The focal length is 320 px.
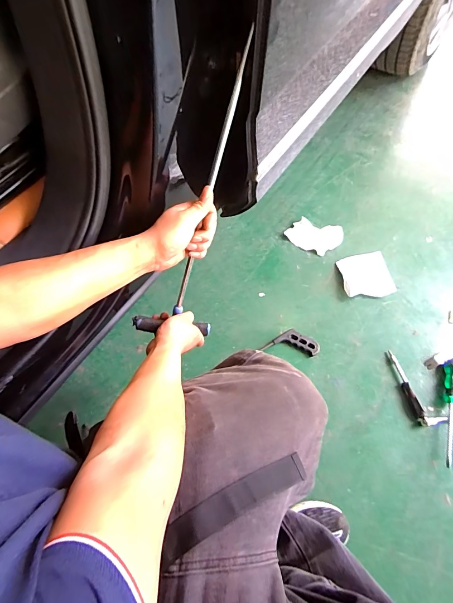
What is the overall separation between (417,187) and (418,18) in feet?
1.634

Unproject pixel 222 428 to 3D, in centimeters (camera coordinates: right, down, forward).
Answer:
(-0.5, 16.5, 42.1)

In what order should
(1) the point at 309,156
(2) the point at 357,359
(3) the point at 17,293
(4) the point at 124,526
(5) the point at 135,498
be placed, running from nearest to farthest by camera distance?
(4) the point at 124,526
(5) the point at 135,498
(3) the point at 17,293
(2) the point at 357,359
(1) the point at 309,156

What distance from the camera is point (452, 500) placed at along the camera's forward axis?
0.708 m

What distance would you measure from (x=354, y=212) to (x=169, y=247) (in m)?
0.811

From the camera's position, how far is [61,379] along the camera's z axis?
54.1 cm

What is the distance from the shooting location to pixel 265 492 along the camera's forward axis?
0.388 m

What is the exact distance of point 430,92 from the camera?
1.301 metres

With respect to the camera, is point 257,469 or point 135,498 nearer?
point 135,498

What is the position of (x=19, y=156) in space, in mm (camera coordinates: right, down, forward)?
(-324, -227, 505)

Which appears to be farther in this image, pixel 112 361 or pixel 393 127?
pixel 393 127

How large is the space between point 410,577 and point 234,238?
0.917 m

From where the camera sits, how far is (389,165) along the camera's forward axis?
1.143 metres

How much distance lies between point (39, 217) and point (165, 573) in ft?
1.626

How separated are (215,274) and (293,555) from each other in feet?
2.261

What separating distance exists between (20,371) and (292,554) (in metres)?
0.520

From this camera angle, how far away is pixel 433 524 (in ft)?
2.253

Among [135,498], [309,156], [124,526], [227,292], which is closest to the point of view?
[124,526]

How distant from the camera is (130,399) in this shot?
15.11 inches

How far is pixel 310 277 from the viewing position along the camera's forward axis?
37.98 inches

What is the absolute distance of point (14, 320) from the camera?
40.1 cm

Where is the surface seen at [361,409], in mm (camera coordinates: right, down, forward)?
(332, 268, 799)

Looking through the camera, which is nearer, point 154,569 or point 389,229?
point 154,569
